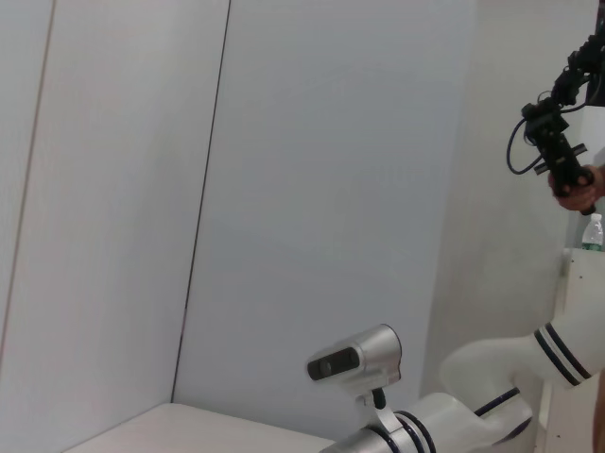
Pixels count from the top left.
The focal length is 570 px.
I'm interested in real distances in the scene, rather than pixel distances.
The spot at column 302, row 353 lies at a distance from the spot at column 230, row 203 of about twenty-six centimetres.
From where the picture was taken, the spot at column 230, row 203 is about ninety-two centimetres away.
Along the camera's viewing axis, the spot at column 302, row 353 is ninety centimetres out.
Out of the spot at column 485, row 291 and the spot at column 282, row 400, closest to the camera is the spot at column 282, row 400.
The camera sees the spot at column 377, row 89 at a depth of ninety centimetres.
